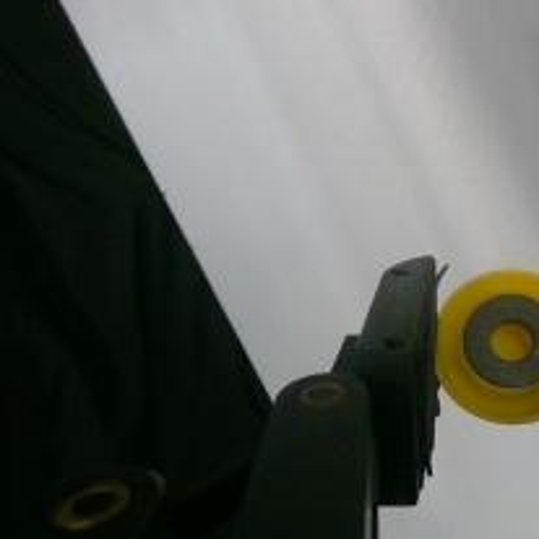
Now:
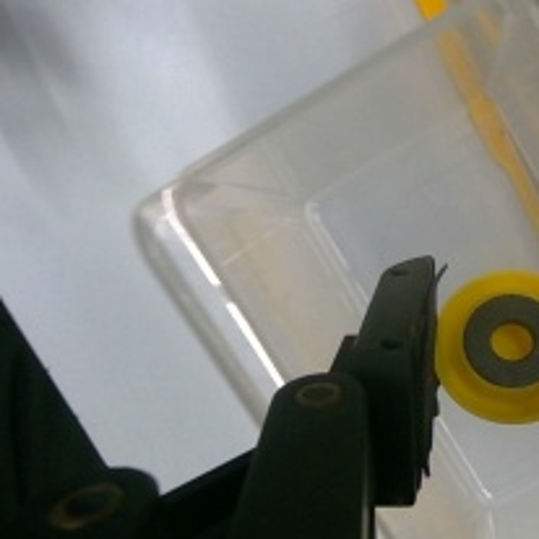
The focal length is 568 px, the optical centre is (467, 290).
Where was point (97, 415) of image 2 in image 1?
[219, 251]
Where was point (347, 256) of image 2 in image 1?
[501, 59]
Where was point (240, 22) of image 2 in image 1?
out of view
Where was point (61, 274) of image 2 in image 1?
[186, 89]
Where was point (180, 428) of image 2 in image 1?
[307, 267]
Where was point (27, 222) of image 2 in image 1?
[153, 32]
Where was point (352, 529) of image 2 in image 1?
on the gripper
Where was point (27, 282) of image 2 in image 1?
[151, 99]
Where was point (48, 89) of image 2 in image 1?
out of view
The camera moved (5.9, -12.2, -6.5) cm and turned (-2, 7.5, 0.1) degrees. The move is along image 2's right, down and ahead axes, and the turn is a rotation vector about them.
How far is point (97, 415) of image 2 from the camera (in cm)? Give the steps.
Same point in image 1: (219, 251)
Lens distortion: small
Without the rotation = (219, 251) rotated by (2, -7.5, -0.1) degrees = (123, 228)
Shift in y = 228 - 415 = -187 px
Pixels from centre = 228 - 290 = -62 px
Depth = (focal length * move down - pixels from centre * move ahead) / shift = (568 * (-12.2) - (-62) * (-6.5)) / (-187) = (-6929.6 - 403) / (-187) = -7332.6 / (-187) = 39.2 cm
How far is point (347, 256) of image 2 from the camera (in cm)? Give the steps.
Same point in image 1: (501, 59)
Lens distortion: small
Without the rotation = (501, 59) rotated by (2, -7.5, -0.1) degrees = (426, 35)
Shift in y = 35 - 256 = -221 px
Pixels from centre = 35 - 290 = -255 px
Depth = (focal length * move down - pixels from centre * move ahead) / shift = (568 * (-12.2) - (-255) * (-6.5)) / (-221) = (-6929.6 - 1657.5) / (-221) = -8587.1 / (-221) = 38.9 cm
